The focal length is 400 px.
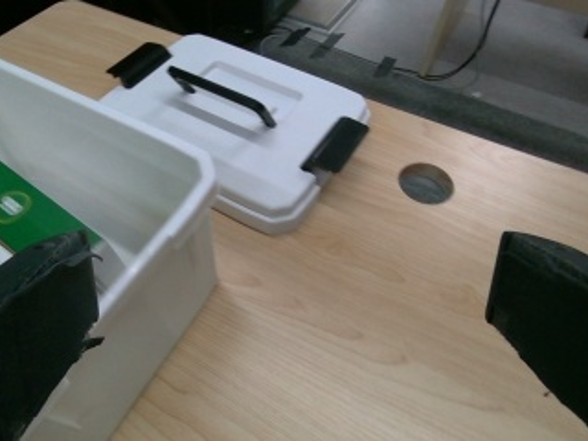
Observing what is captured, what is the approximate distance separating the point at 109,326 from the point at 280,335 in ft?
0.456

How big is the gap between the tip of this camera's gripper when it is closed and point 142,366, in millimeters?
174

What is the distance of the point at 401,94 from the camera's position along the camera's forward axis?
139.1 cm

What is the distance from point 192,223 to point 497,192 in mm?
295

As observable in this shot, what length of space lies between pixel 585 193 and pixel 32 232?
0.429 meters

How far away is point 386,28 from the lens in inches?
63.86

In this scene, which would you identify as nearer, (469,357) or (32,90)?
(32,90)

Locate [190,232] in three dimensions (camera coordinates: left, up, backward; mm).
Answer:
(51, -6, -194)

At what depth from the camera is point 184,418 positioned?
0.251 meters

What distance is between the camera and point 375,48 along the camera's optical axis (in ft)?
5.065

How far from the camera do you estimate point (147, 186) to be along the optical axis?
26.3cm

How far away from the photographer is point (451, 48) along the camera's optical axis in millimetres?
1552

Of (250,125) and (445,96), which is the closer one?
(250,125)

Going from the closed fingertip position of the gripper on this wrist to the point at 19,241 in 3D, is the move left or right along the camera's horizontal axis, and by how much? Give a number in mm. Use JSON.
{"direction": "left", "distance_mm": 112}

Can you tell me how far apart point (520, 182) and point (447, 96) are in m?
1.126

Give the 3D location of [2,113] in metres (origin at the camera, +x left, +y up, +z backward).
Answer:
(0.226, 0.084, -0.289)

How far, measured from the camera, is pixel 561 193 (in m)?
0.376

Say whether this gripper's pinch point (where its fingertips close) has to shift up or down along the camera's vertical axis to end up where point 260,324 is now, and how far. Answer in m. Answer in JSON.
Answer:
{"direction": "down", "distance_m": 0.069}

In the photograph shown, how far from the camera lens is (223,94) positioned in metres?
0.342

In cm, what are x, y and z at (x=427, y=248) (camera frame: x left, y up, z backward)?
(-10.7, -2.3, -33.5)

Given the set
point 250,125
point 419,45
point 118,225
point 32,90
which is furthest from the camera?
point 419,45

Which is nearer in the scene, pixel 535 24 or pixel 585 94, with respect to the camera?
pixel 585 94

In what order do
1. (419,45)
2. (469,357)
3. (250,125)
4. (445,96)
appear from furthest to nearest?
1. (419,45)
2. (445,96)
3. (250,125)
4. (469,357)

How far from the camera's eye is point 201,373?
267 mm

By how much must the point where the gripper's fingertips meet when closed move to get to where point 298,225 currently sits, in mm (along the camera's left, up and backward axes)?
(-4, 3, -225)

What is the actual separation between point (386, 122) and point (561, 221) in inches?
6.98

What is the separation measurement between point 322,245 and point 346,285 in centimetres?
3.9
